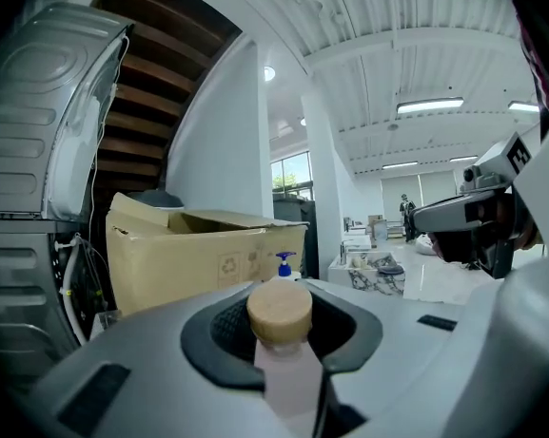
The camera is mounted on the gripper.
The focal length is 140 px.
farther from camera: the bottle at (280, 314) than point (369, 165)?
no

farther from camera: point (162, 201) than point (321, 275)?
no

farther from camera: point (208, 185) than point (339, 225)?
no

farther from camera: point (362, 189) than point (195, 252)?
yes

